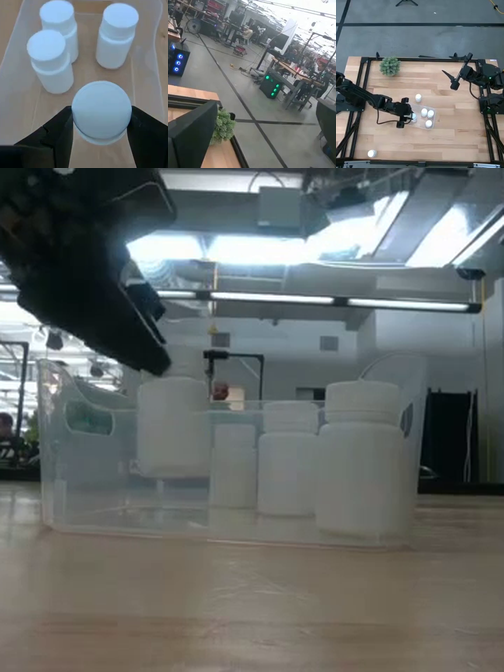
What distance separates the tray at [150, 69] from the camera?
22.7cm
Is the spot at [167, 66] more distant from the camera than 30cm? Return a boolean.
false
When you look at this picture and think about how far things are from the camera, which would you say is nearer, the spot at [14, 65] or the spot at [29, 116]?
the spot at [29, 116]
Need depth of the spot at [66, 70] from the camera.
16.7cm
Where along the depth axis is the spot at [99, 90], counting from the camera?
9.8cm
In this picture, how far from the camera is the spot at [163, 139]?
6.3cm
